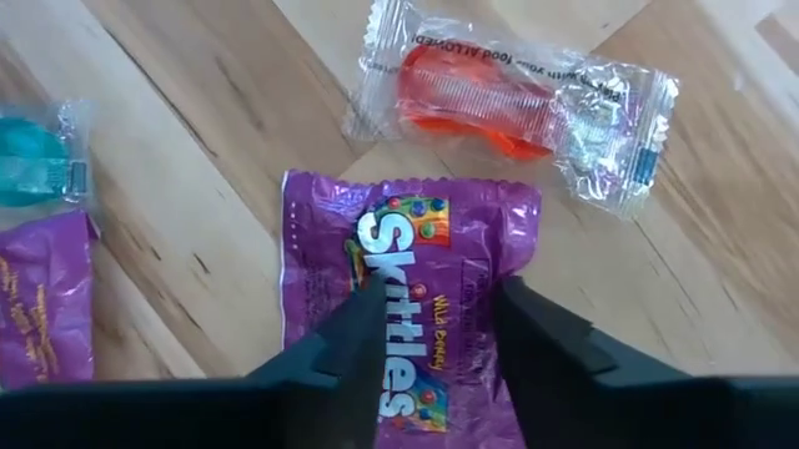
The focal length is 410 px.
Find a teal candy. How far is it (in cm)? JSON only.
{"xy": [34, 155], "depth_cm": 11.7}
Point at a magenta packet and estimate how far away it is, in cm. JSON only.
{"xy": [45, 257], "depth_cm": 11.7}
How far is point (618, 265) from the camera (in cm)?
10.8
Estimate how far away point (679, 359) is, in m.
0.108
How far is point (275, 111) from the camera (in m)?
0.114
